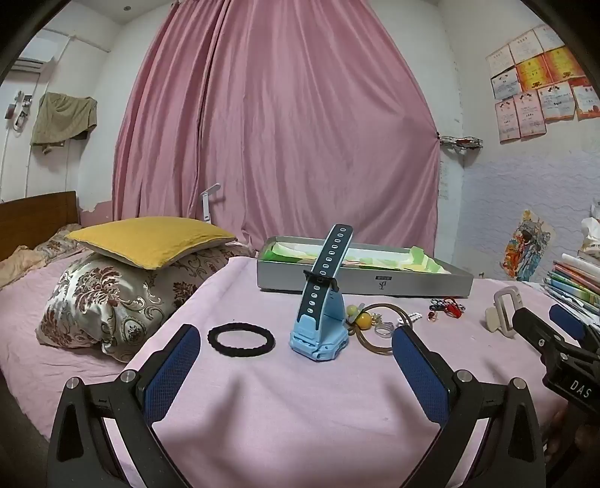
As seen in the photo, which lies farther from the camera: the spot at pixel column 113, row 261 or the spot at pixel column 102, row 222? Answer in a sentence.
Answer:
As for the spot at pixel column 113, row 261 and the spot at pixel column 102, row 222, the farther away is the spot at pixel column 102, row 222.
As seen in the photo, which lies farther from the camera: the spot at pixel column 329, row 163 or the spot at pixel column 385, row 304? Answer in a sentence.
Answer:
As for the spot at pixel column 329, row 163 and the spot at pixel column 385, row 304, the farther away is the spot at pixel column 329, row 163.
What depth would a depth sensor at the camera report for the spot at pixel column 390, row 75 in centimeters? Round it. Answer in a sentence.
Answer:
From where the picture was taken, the spot at pixel column 390, row 75 is about 107 centimetres away.
